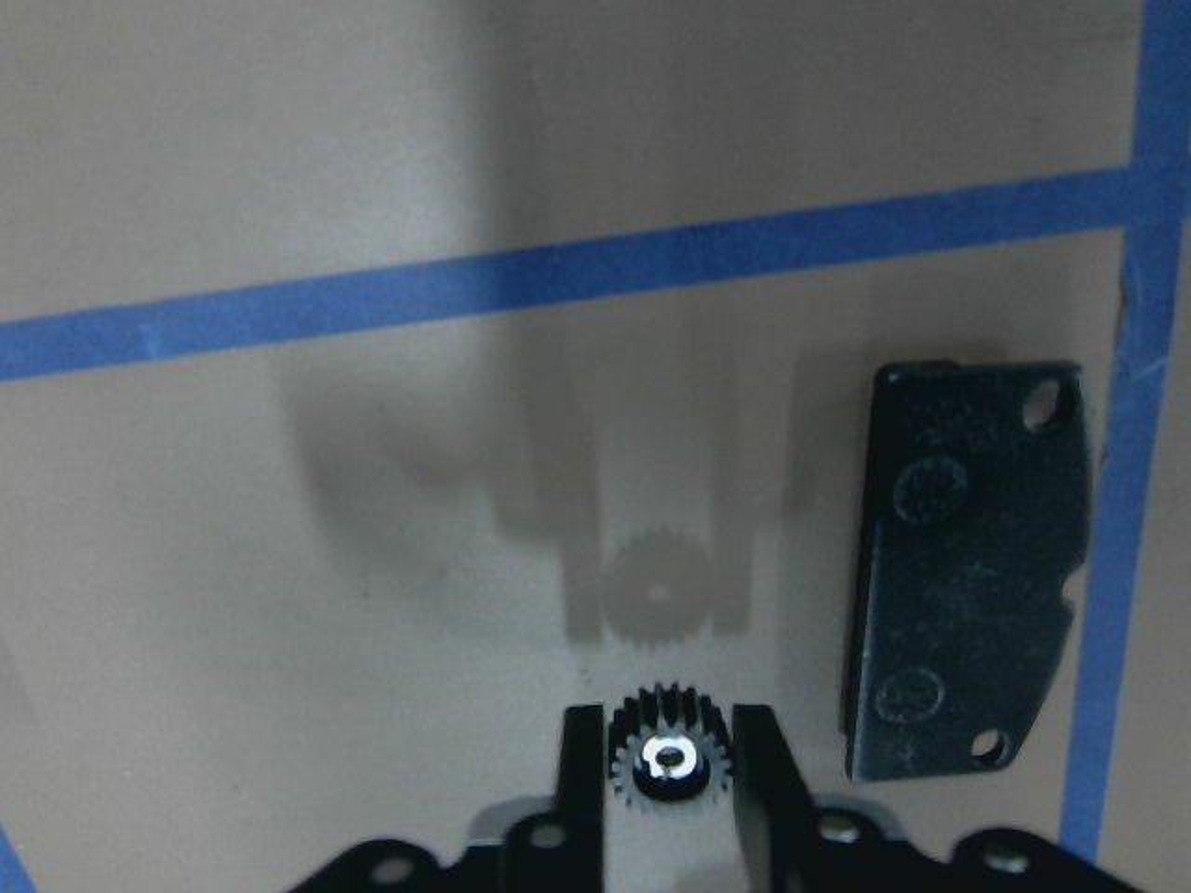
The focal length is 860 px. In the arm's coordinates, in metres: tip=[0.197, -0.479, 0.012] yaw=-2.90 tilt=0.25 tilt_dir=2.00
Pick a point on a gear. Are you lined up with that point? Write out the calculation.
Gear: pixel (667, 735)
Going straight down, the gripper lands at: (667, 759)
Offset right in the picture ≈ -0.001 m
Offset up in the picture ≈ 0.008 m
Picture right, in the arm's axes = (cos(yaw), sin(yaw)) = (cos(-2.90), sin(-2.90)) = (-0.971, -0.239)
Picture up, in the arm's axes = (-sin(yaw), cos(yaw)) = (0.239, -0.971)
Move = offset right * picture right + offset up * picture up = -0.001 * (-0.971, -0.239) + 0.008 * (0.239, -0.971) = (0.003, -0.008) m
New position = tip + move = (0.197, -0.479) + (0.003, -0.008) = (0.200, -0.487) m
Length of the move = sqrt(0.003^2 + (-0.008)^2) = 0.009 m
Lined up (within 0.02 m)? 0.009 < 0.02, so yes
